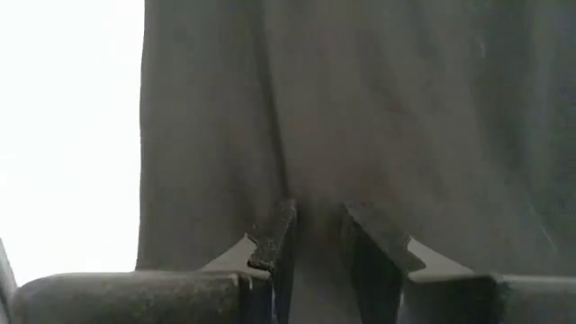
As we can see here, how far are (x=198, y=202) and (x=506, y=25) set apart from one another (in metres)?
0.138

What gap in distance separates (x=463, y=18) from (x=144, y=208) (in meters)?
0.147

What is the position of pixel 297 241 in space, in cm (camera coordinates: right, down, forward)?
(0.3, 3.1, 11.4)

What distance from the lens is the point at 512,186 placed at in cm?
11.2

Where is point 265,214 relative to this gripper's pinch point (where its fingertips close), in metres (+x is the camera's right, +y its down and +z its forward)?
(-0.020, 0.002, 0.009)

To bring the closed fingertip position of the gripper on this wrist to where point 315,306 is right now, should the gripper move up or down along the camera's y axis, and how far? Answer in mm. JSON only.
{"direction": "down", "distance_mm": 39}

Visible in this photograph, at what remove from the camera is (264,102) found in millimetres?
117

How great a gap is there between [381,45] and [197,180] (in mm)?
91

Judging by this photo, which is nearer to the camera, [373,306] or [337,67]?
[373,306]

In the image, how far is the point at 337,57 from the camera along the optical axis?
0.366 ft

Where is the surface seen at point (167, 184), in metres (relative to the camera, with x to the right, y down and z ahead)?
(-0.051, 0.009, 0.122)

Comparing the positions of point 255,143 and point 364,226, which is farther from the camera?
point 255,143

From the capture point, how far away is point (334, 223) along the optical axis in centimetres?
11.4

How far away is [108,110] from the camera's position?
127 millimetres

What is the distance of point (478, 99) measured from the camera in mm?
111

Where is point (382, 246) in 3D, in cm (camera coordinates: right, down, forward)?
(2.2, 2.0, 7.0)

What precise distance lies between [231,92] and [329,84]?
40 millimetres

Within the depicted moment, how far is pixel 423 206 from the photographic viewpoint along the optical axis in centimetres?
11.2

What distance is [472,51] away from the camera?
0.359 ft

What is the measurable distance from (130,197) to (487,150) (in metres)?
0.149

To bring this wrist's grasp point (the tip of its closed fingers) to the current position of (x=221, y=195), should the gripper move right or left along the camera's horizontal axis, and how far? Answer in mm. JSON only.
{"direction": "left", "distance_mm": 39}

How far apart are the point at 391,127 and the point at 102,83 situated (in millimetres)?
124

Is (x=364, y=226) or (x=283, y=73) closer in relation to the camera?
(x=364, y=226)

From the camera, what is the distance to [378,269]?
7.2cm

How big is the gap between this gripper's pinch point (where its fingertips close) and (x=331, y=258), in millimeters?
21
